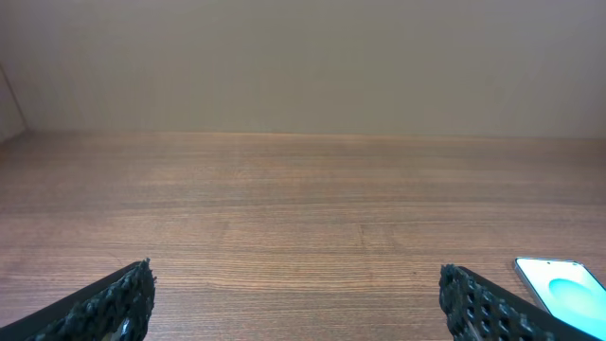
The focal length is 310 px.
The camera is separated from the spot at column 389, row 173 by 50 centimetres.
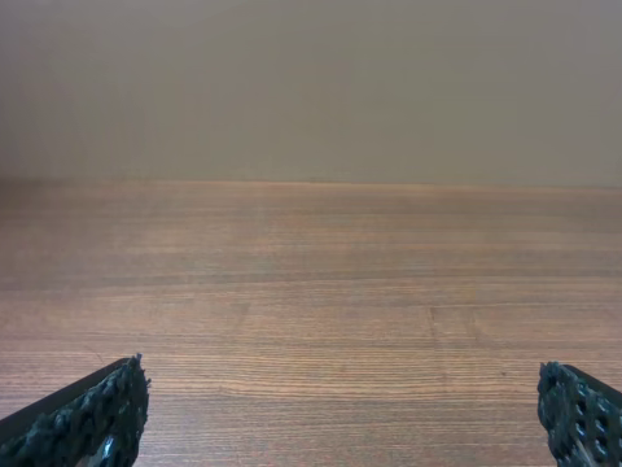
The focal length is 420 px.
The camera is separated from the spot at column 417, row 84 by 55 centimetres.
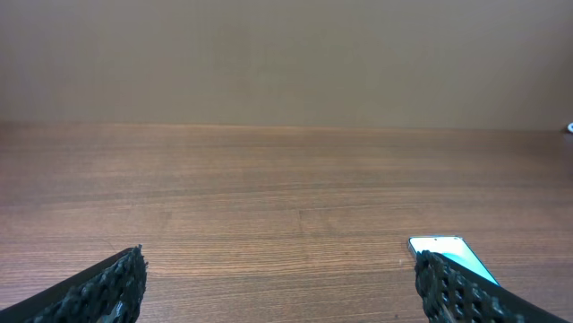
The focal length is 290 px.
The camera is separated from the spot at column 192, row 40 by 53 centimetres.
